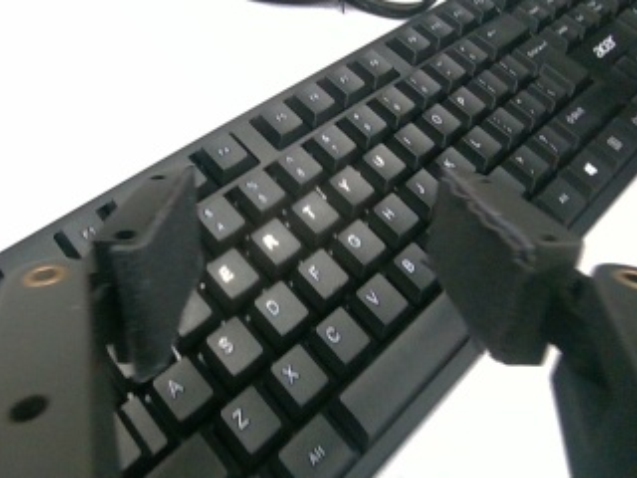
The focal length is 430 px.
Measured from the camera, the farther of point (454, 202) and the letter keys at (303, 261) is the letter keys at (303, 261).
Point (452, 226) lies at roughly 10.4 cm from the camera.
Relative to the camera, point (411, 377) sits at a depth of 13.7 cm.
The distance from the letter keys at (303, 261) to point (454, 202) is 5.9 cm.
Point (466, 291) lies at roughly 9.8 cm from the camera.
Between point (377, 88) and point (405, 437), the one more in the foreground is point (405, 437).
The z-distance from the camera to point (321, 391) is 12.9 cm.
